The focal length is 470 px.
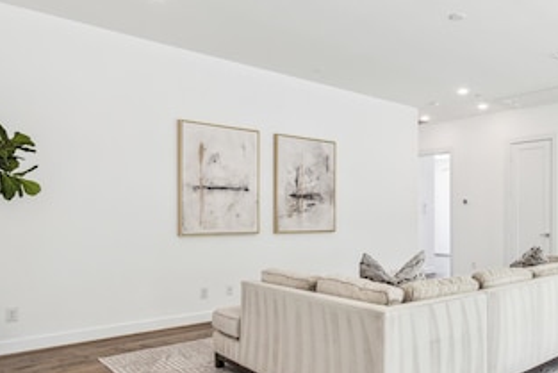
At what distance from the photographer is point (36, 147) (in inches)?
179

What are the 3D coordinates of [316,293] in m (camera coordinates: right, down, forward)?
(0.23, 0.62, 2.70)

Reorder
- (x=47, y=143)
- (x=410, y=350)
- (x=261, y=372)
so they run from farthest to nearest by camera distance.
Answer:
(x=47, y=143) > (x=261, y=372) > (x=410, y=350)

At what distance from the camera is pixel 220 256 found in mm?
5308

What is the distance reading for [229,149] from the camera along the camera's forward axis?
17.7 feet

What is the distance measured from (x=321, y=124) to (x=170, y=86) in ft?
6.19

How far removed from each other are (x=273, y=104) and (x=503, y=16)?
109 inches

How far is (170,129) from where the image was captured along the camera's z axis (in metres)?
5.11

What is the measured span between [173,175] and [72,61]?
1267mm

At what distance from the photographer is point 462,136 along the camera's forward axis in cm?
771

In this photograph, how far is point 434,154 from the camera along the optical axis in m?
8.24

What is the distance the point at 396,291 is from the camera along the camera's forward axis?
2.33 metres

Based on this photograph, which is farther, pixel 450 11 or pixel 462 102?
pixel 462 102

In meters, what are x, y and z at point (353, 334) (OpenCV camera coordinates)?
(0.39, 0.75, 2.31)

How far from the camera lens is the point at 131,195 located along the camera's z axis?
4.89 m

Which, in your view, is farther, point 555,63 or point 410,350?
point 555,63

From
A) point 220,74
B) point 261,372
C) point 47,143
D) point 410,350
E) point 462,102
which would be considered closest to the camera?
point 410,350

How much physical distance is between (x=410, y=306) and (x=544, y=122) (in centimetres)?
555

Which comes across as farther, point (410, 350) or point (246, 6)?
point (246, 6)

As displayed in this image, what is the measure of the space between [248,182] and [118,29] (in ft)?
6.11

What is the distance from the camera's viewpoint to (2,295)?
4.33 metres

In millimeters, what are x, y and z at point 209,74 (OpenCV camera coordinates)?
(-645, -1152, 5381)

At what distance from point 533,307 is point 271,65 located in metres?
3.81
